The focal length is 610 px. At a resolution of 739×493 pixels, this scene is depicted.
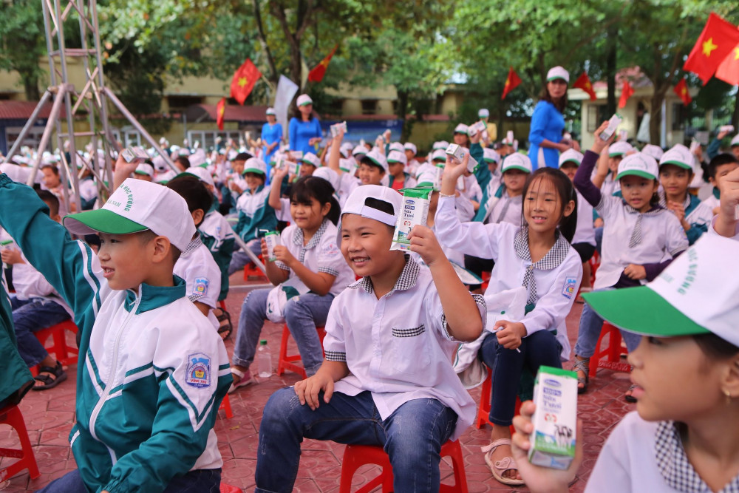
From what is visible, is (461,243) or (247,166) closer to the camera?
(461,243)

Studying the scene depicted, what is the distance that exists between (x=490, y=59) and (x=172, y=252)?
49.5 feet

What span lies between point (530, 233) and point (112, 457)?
2.39 m

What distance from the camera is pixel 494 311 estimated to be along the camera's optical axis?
10.2 feet

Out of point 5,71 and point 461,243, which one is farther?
point 5,71

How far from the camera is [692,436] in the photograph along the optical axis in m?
1.41

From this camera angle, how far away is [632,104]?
3075 cm

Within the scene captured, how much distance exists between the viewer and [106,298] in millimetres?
2248

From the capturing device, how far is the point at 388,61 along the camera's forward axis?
2561 centimetres

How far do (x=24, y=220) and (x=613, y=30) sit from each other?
17241 mm

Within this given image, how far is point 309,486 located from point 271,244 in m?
1.41

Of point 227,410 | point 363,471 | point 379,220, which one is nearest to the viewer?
point 379,220

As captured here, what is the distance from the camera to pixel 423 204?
2.04 m

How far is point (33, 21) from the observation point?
1988 centimetres

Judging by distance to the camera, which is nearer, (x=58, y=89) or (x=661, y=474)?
(x=661, y=474)

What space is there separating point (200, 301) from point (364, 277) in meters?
1.62

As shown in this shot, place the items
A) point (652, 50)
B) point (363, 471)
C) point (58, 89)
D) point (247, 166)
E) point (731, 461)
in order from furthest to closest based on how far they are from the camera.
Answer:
point (652, 50) → point (247, 166) → point (58, 89) → point (363, 471) → point (731, 461)

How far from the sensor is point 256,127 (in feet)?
89.9

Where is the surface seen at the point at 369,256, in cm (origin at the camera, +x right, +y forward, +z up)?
(0, 241, -4)

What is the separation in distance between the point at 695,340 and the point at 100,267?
1989 mm

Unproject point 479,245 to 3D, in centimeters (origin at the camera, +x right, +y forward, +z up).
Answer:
(65, 360, 1)

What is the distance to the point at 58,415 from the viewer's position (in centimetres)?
399

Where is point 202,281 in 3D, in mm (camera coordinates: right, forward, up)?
(-1043, 3830, -216)
